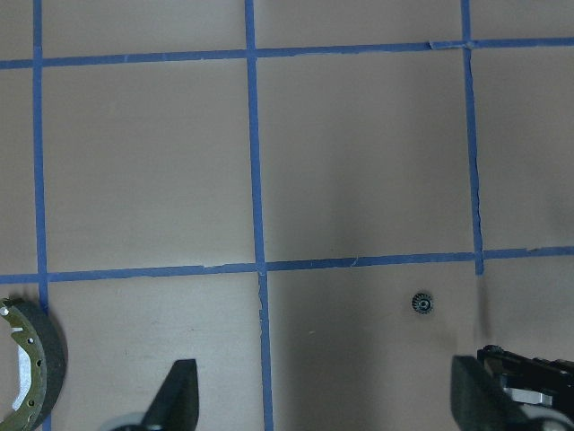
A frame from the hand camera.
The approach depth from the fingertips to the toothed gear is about 11.5 in.
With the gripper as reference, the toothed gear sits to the right.
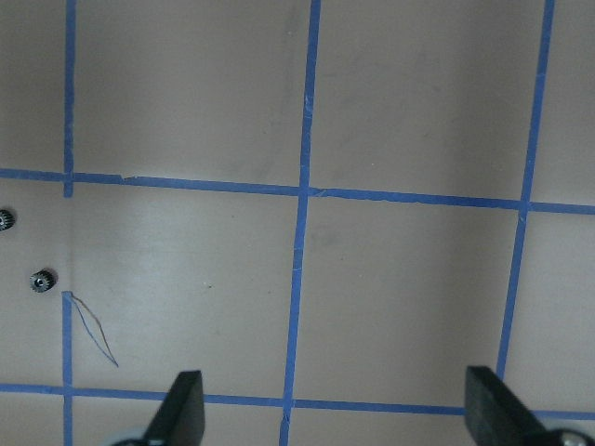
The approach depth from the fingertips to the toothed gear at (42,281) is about 11.7 in.
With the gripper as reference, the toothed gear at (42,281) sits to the left.
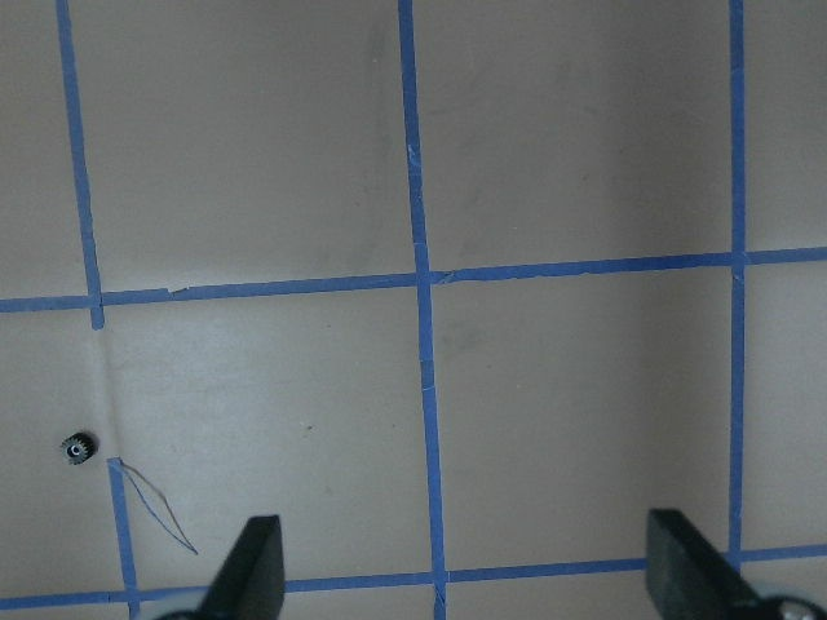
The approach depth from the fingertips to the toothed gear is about 11.2 in.
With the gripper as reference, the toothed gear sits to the left.
